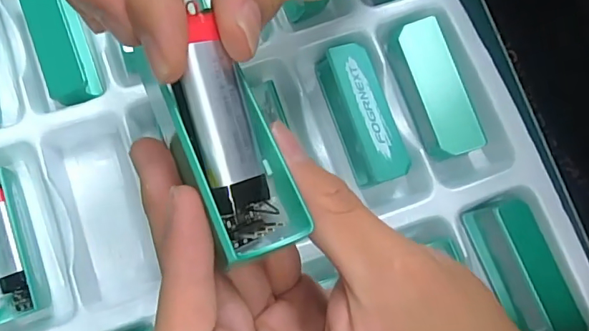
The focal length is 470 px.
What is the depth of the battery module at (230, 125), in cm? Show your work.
Endpoints: (187, 6), (255, 240)
True size ≈ 6.8 cm
Size in the image = √((255 − 187)² + (240 − 6)²) = 244 px
Depth = focal length × true size / size in the image = 470 × 6.8 / 244 = 13.1 cm
